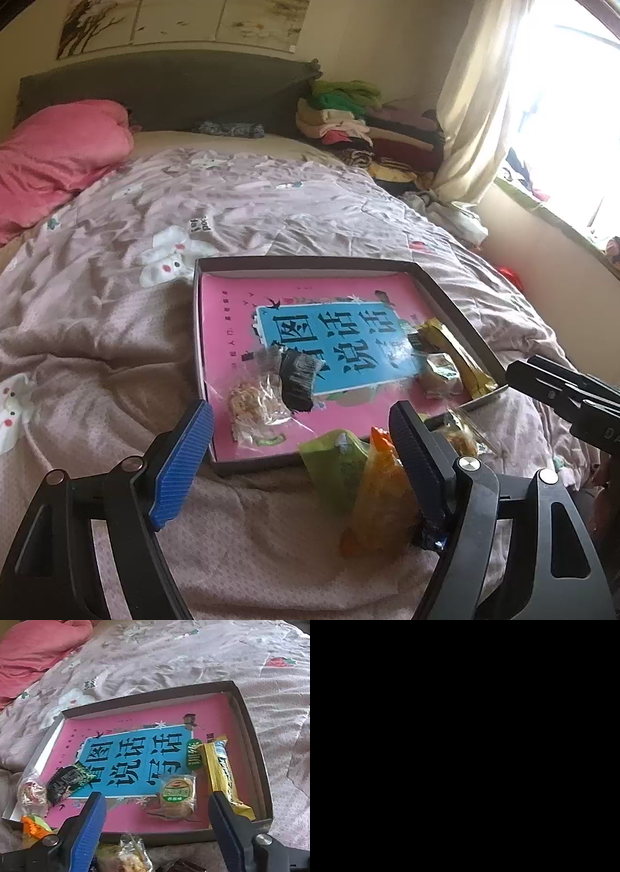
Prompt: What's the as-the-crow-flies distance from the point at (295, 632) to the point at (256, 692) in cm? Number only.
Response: 43.0

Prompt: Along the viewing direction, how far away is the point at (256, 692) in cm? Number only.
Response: 31.8

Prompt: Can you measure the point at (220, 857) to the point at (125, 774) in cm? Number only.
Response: 14.8

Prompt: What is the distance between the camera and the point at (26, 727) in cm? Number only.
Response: 42.0

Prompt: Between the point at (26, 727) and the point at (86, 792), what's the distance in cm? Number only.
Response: 26.3

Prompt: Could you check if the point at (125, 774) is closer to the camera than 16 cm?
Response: Nope.

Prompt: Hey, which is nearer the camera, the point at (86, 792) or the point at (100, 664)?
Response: point at (86, 792)

